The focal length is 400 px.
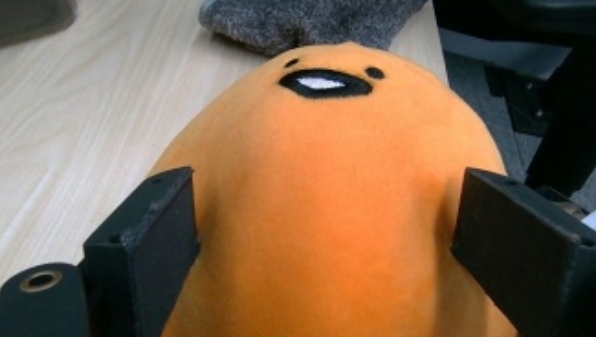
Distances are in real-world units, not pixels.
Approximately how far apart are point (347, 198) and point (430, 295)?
0.092 feet

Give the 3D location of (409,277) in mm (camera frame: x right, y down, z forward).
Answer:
(24, 23, 85)

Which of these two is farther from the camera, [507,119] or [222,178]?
[507,119]

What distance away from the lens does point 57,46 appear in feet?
0.875

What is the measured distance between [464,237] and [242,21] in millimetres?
237

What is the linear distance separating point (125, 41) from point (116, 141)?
9.6 centimetres

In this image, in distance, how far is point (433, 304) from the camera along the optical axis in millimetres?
86

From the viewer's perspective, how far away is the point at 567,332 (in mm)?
67

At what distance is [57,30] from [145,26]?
0.059 metres

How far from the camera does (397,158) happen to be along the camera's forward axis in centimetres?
8.9

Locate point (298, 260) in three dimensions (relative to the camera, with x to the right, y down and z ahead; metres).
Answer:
(0.000, 0.019, 0.083)

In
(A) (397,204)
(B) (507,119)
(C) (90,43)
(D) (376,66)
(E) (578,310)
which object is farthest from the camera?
(B) (507,119)

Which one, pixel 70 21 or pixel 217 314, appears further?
pixel 70 21

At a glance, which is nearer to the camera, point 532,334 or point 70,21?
point 532,334

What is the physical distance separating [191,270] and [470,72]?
145.1 centimetres

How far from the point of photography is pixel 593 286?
0.065m

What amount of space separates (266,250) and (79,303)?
1.49 inches

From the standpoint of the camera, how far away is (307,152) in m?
0.085

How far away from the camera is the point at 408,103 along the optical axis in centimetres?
9.8

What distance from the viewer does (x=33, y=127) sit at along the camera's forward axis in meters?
0.221

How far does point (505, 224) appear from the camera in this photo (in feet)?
0.254

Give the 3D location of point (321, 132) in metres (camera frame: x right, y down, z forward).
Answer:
(0.005, -0.008, 0.086)

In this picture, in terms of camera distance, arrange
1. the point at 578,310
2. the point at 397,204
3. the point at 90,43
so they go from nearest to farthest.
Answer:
1. the point at 578,310
2. the point at 397,204
3. the point at 90,43
